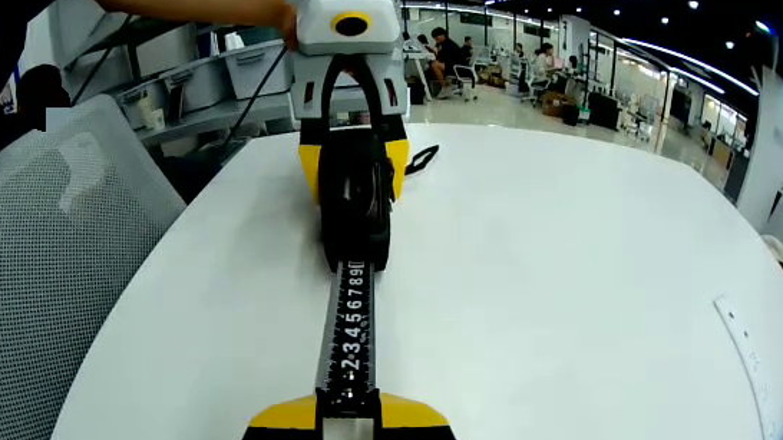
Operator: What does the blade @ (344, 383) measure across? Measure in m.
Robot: ~0.025 metres.
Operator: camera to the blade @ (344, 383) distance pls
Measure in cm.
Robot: ~12.3 centimetres.
